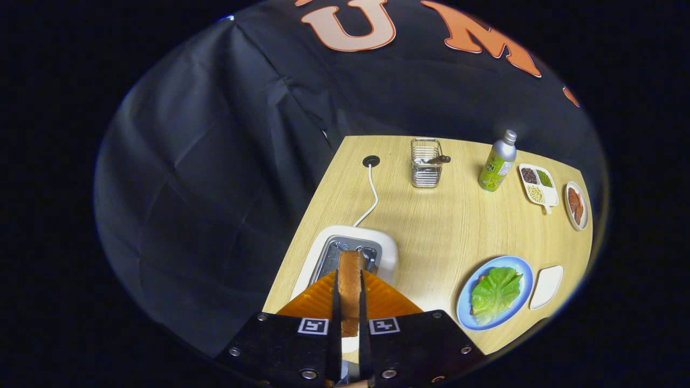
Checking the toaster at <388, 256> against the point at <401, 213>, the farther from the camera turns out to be the point at <401, 213>.
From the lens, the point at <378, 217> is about 17.2 inches away.
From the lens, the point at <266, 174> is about 30.1 inches away.
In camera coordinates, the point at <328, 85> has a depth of 24.9 inches.
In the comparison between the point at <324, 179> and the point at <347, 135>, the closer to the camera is the point at <324, 179>.
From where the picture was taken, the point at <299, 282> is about 8.2 inches away.
